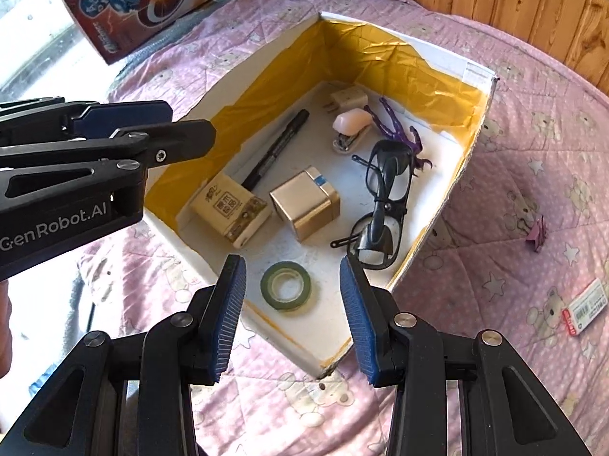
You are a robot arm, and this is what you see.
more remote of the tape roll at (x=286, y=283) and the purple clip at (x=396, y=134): purple clip
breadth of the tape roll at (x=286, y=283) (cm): 4.8
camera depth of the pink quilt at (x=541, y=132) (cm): 32.2
